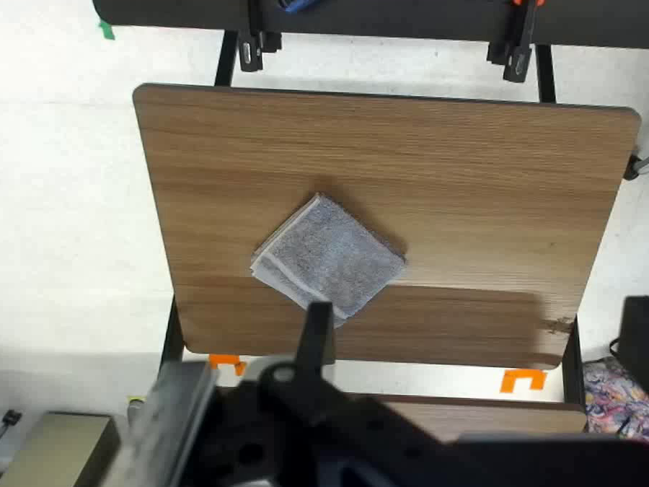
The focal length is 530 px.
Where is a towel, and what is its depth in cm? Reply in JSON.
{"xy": [335, 252], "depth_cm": 72.5}
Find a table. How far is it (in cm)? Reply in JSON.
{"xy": [469, 180], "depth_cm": 69.3}
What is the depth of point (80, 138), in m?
1.429
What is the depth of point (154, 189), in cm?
72.0
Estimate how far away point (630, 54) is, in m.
1.214
